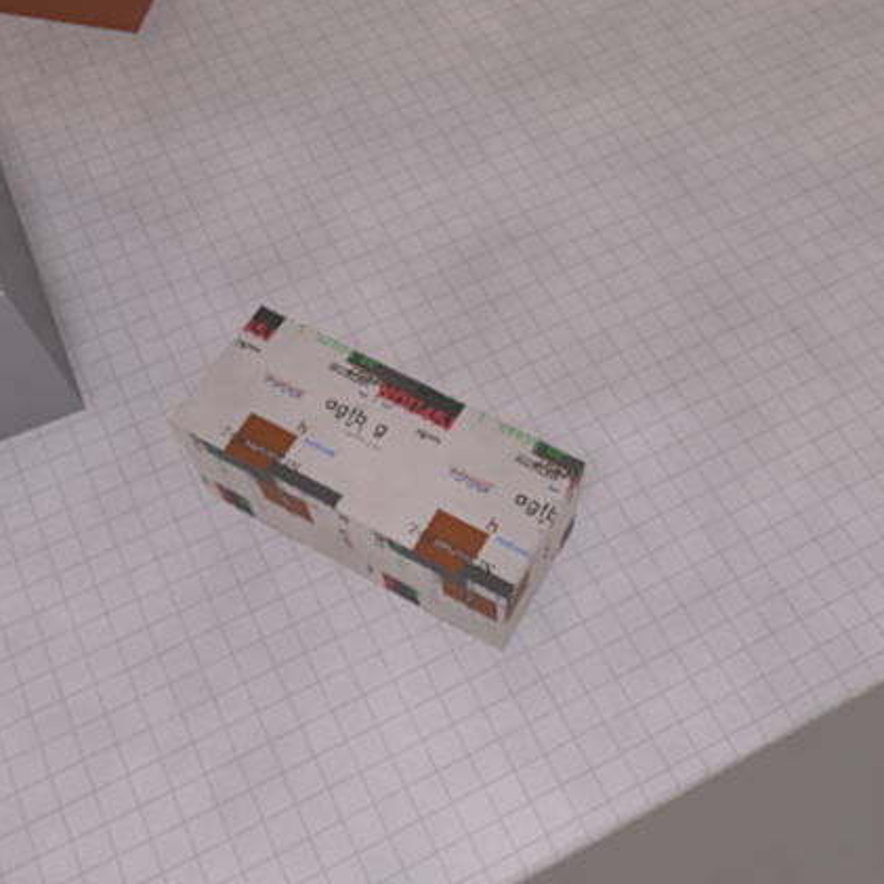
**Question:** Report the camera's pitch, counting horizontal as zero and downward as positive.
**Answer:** 62°

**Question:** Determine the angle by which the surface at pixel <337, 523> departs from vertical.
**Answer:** 0°

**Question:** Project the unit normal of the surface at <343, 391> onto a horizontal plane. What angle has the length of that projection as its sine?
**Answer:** 0°

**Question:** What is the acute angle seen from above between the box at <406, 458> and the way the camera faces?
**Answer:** 56°

